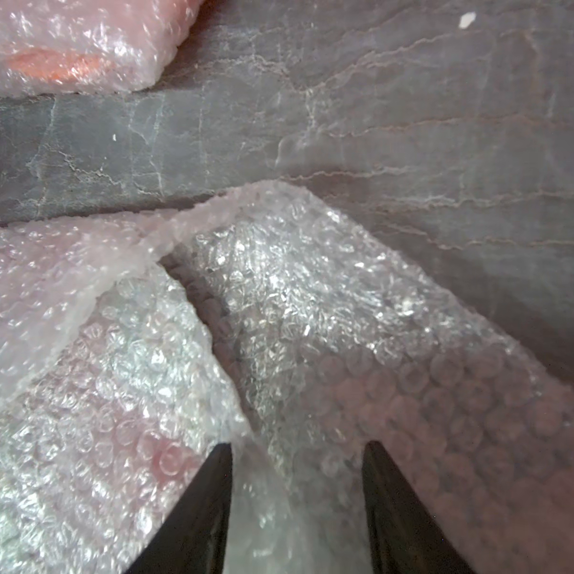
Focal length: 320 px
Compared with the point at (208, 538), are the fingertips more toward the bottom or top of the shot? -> Top
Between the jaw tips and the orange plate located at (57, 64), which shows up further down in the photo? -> The jaw tips
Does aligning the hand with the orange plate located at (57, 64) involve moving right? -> No
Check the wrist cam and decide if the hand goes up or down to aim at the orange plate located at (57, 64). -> up
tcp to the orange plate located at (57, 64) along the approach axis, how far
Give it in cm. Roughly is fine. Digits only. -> 11
